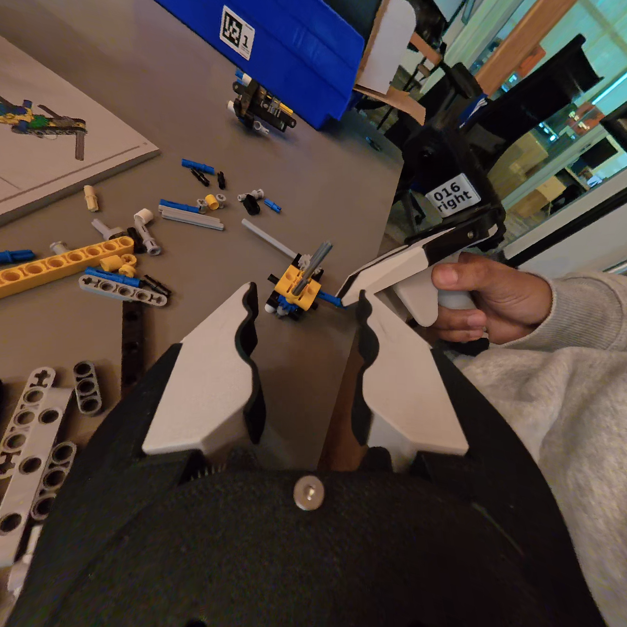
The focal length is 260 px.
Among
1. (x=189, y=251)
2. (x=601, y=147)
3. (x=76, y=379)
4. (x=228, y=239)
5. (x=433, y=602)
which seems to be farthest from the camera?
(x=601, y=147)

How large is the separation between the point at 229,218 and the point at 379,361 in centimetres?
17.3

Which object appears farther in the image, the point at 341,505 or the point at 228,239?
the point at 228,239

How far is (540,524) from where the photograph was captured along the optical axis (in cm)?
4.9

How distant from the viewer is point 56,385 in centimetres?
11.2

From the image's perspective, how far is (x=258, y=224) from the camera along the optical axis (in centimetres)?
21.8

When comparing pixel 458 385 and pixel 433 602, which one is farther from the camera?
pixel 458 385

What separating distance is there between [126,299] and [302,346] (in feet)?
0.342

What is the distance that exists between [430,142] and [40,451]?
301 mm

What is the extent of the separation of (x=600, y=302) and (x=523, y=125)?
1742 millimetres

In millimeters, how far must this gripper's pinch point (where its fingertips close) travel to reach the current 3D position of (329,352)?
58

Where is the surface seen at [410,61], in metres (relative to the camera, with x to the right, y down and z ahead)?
(1.230, -3.183, 3.319)

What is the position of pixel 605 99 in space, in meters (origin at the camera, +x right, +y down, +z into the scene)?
(3.860, -2.828, 3.480)

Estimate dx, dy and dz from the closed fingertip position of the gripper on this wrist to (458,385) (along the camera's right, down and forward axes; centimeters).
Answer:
(4.2, 3.6, -7.5)

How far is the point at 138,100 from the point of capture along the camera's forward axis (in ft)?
0.721

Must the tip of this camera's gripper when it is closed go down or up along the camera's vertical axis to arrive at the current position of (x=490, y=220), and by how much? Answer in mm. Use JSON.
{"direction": "up", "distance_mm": 53}

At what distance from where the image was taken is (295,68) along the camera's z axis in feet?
1.036

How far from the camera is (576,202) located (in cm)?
222.3

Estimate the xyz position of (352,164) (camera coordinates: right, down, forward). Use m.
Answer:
(0.054, -0.208, 0.366)

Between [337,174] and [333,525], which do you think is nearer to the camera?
[333,525]

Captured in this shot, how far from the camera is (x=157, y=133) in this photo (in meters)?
0.212

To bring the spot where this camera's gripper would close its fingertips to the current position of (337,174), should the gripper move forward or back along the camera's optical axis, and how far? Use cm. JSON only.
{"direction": "forward", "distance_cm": 17.6}

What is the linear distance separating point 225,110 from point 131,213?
18.6 centimetres

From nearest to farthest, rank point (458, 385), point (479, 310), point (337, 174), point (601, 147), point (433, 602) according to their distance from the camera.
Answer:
point (433, 602) → point (458, 385) → point (479, 310) → point (337, 174) → point (601, 147)

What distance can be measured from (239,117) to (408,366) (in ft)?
0.980

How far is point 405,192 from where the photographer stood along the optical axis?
188.2cm

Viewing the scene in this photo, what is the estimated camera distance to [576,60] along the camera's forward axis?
3.416 feet
